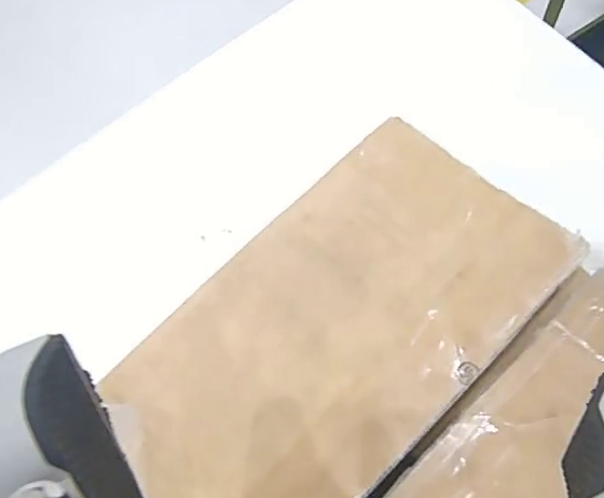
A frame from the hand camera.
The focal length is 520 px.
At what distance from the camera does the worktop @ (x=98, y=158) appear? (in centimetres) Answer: 48.9 centimetres.
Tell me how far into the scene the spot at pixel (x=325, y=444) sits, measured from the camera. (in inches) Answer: 7.7 inches.
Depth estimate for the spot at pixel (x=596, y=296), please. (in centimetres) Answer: 21.1 centimetres.
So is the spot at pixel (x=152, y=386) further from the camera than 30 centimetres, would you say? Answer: No.
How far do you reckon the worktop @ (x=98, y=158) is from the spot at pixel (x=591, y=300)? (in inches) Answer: 16.7 inches.
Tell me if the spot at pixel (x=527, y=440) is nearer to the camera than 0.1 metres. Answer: No.
